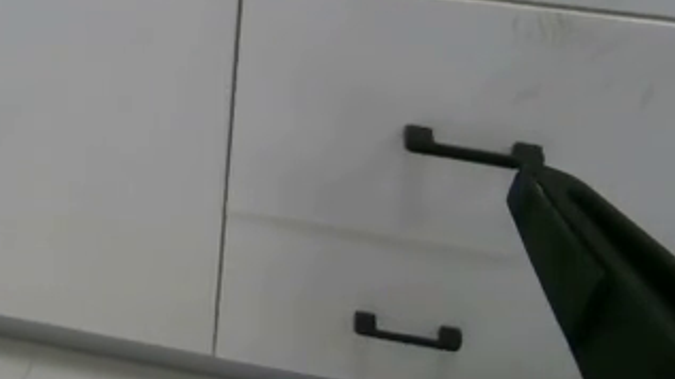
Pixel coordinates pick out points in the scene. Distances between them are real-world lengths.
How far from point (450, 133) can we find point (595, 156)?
0.346ft

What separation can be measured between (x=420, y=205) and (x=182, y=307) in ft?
0.852

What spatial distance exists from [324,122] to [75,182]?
9.07 inches

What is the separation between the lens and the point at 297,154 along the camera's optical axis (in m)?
0.568

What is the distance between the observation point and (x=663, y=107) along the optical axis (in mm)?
535

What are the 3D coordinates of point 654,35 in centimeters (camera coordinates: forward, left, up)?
(50.5, -20.1, 9.8)

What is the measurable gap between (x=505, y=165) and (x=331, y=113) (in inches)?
5.20

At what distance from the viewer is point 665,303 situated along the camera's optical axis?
0.347 ft

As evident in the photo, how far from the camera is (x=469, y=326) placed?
2.214 ft

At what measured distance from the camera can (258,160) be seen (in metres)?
0.573

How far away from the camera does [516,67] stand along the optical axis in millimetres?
519

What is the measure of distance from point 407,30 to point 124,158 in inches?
9.89

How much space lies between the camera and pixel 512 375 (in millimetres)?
713

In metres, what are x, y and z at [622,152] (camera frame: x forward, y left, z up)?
(0.557, -0.203, 0.025)

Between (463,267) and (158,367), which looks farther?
(158,367)

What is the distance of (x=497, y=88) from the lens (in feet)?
1.737

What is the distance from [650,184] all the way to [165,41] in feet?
1.237

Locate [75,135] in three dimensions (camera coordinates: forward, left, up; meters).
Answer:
(0.568, 0.220, 0.047)

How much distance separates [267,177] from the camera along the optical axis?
583 mm

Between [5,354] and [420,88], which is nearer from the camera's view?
[420,88]

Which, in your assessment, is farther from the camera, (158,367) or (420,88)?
(158,367)
